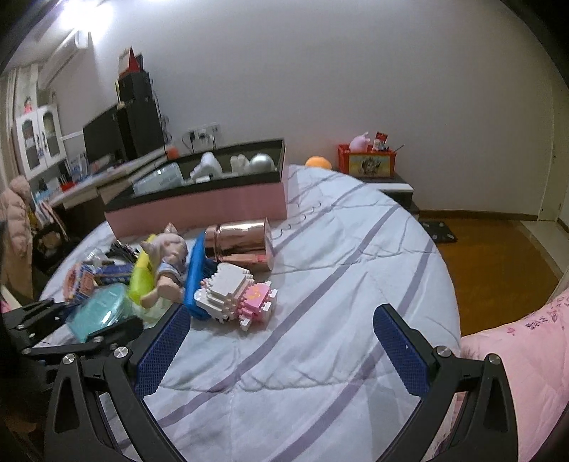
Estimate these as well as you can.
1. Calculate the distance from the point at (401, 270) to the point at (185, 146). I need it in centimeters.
Approximately 154.3 centimeters.
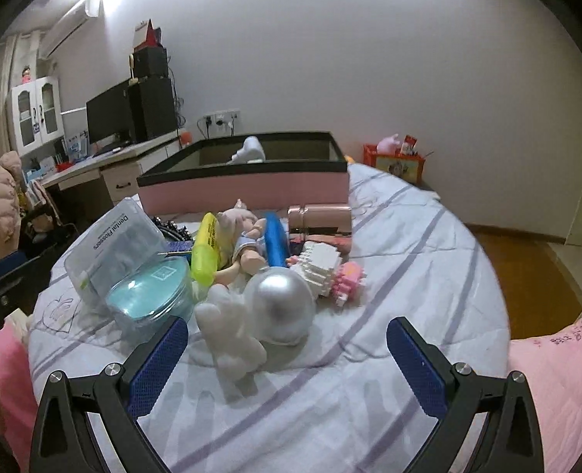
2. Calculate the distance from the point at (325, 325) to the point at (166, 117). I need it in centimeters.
Approximately 148.4 centimeters.
